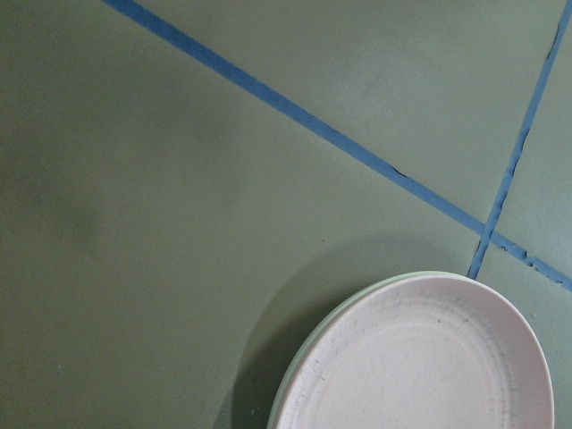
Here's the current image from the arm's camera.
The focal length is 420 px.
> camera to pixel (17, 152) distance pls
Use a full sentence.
The estimated depth of pixel (17, 152) from the camera is 220 millimeters.
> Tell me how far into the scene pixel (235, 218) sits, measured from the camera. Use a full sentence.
The scene depth at pixel (235, 218) is 262 millimeters.
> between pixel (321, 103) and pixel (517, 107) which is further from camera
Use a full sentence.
Between pixel (321, 103) and pixel (517, 107), the object deeper in the scene is pixel (517, 107).
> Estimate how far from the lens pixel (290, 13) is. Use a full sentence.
Measured from the camera, pixel (290, 13) is 274 millimeters away.
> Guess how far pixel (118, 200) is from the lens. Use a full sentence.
The distance from the camera to pixel (118, 200) comes out to 238 millimeters.
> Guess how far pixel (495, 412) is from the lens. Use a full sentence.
Pixel (495, 412) appears at a camera distance of 324 millimeters.
